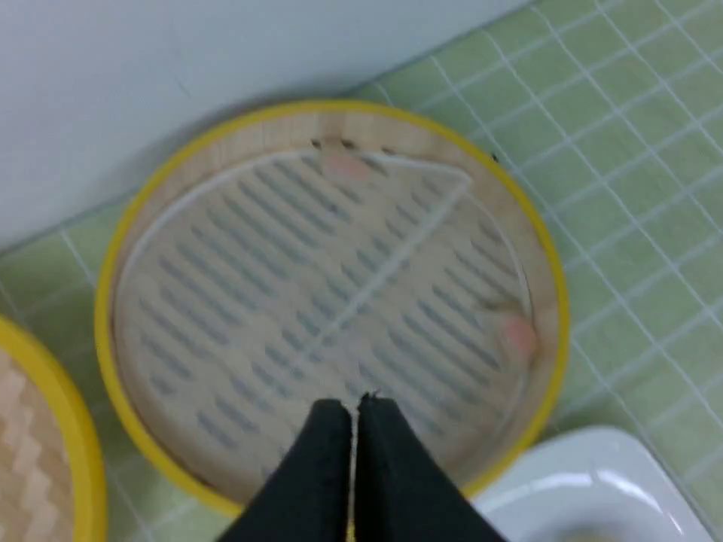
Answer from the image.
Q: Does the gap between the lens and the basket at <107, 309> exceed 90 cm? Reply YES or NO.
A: NO
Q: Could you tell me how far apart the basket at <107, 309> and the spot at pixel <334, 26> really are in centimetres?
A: 19.6 cm
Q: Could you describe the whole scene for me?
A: The camera looks down at a round, yellow-rimmed container with a pale slatted piece inside that has two pinkish-orange spots on it. Dark gripper fingers reach in from the bottom edge, with part of another yellow-rimmed container at the left and a shiny white dish at the lower right. Everything sits on a green surface with a grid of pale lines, next to a plain whitish area at the top left.
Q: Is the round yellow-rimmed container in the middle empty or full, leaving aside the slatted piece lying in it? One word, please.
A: Empty
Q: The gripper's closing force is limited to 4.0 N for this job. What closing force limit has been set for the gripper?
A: The gripper's closing force is limited to 4.0 N.
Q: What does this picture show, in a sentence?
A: It shows a dark two-fingered gripper over a round, yellow-rimmed container on a green tile-patterned surface, with parts of a similar container and a white dish nearby.
